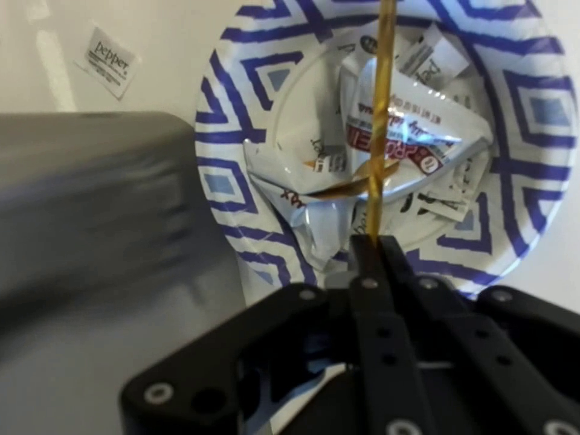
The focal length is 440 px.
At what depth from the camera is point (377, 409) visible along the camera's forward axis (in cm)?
7.2

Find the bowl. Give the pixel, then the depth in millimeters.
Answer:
[536,164], 161 millimeters

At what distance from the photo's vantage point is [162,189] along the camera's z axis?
20.2 cm

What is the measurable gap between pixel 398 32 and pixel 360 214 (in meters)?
0.080

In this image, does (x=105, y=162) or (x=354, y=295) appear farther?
(x=105, y=162)

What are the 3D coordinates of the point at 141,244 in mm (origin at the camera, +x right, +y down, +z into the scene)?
(-63, 11, 189)

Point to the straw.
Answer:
[382, 103]

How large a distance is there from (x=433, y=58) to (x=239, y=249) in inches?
4.56

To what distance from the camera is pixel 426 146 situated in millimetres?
181

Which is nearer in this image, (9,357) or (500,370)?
(500,370)

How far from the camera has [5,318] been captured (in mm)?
122

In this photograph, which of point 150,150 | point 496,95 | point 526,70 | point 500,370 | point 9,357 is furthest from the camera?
point 150,150

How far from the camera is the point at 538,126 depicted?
0.158m

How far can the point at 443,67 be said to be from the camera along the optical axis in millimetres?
178

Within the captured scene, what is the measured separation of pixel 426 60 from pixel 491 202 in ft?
0.209

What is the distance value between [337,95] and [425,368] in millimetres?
144

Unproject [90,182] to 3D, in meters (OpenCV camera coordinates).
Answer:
(-0.076, -0.013, 0.170)

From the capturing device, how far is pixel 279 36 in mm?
189

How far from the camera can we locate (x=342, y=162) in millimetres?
201
